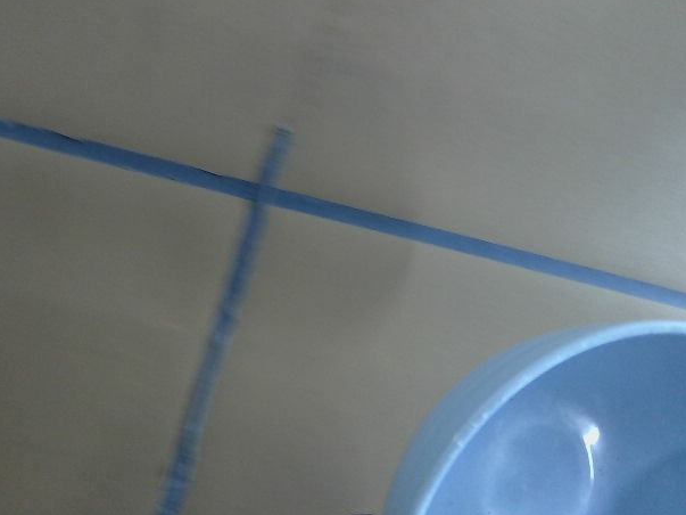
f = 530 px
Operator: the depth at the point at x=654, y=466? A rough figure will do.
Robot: 19 cm
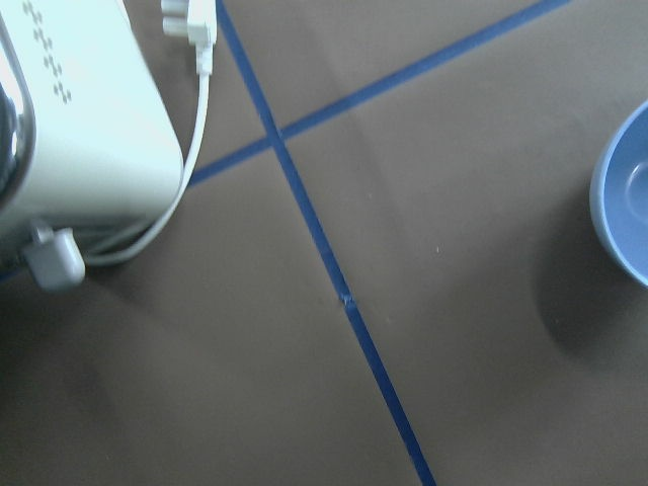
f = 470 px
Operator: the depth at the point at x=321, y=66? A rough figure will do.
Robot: 35 cm
